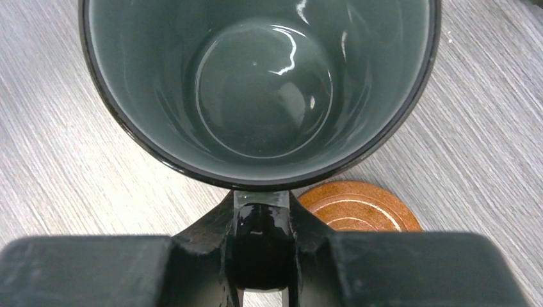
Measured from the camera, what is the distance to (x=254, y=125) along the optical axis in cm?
14.8

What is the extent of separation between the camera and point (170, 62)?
0.12 meters

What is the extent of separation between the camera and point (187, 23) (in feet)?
0.41

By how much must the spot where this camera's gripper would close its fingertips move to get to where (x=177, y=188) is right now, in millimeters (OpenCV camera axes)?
(-71, 7, 75)

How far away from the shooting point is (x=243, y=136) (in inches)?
5.83

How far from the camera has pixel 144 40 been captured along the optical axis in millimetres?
100

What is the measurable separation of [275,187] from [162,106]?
0.208 feet

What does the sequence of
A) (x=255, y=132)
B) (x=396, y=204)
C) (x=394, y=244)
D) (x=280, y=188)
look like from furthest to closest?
(x=396, y=204)
(x=255, y=132)
(x=280, y=188)
(x=394, y=244)

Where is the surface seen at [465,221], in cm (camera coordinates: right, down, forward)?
(14.5, 4.7, 20.1)

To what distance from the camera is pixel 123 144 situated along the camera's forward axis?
0.755ft

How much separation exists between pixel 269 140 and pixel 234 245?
8.0 cm

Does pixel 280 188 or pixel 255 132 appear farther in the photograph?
pixel 255 132

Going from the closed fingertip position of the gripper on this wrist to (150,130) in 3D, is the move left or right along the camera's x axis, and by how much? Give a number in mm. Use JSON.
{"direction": "left", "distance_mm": 30}

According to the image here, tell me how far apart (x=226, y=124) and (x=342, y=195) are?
0.10 m

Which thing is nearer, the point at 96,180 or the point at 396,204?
the point at 396,204

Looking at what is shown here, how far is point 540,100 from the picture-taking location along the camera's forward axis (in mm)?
198

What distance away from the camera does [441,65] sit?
0.20m

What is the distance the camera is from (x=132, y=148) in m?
0.23

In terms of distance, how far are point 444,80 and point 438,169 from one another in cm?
6.7

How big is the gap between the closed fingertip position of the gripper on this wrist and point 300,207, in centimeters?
4.5

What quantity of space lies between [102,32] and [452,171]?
8.92 inches

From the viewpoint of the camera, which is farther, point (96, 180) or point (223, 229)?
point (96, 180)

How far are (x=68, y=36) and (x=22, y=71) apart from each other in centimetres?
5.2

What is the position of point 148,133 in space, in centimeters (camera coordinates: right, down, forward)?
(-3.3, -0.6, 7.6)

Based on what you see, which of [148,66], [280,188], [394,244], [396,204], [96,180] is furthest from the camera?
[96,180]

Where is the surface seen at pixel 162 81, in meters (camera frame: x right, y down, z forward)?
(-0.044, -0.032, 0.116)

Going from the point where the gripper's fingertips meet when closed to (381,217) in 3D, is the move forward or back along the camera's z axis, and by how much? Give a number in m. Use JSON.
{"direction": "forward", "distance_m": 0.047}
